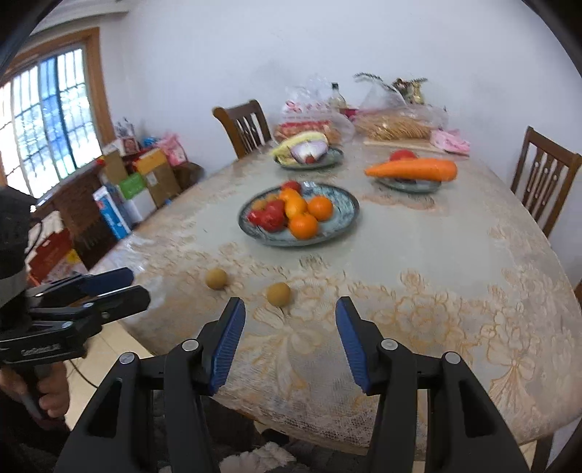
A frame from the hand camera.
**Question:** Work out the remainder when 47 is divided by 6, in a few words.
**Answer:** The remainder is 5.

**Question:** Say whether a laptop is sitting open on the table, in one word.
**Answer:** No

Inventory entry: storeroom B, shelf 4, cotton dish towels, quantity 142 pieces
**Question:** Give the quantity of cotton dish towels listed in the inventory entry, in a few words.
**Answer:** 142 pieces

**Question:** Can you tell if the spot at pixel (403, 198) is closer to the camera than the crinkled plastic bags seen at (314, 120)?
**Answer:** yes

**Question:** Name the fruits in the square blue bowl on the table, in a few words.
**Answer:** The bowl is round and dark, holding red and orange fruits.

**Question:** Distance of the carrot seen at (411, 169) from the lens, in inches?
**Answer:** 14 inches

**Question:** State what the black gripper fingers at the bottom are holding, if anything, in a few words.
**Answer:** Nothing, they're empty.

